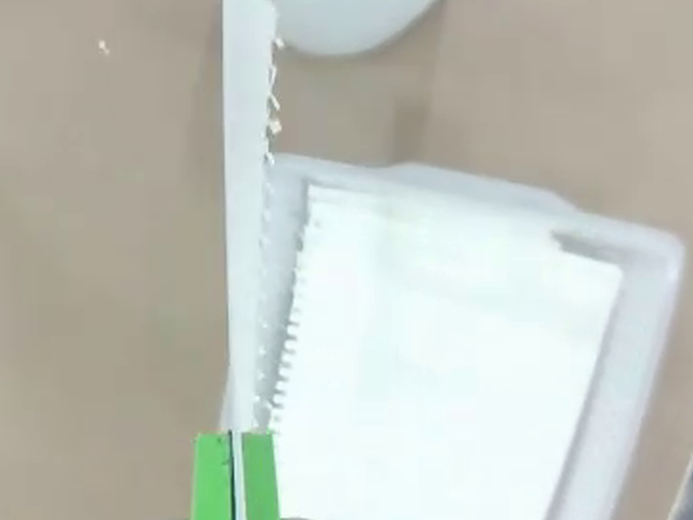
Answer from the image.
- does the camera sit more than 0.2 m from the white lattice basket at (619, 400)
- Yes.
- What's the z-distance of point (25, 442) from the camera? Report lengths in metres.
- Estimated at 0.456 m.
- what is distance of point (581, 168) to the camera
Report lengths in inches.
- The depth is 15.4 in.
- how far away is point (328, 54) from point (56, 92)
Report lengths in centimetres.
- I'd say 19.1 cm.
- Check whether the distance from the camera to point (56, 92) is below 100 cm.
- Yes.
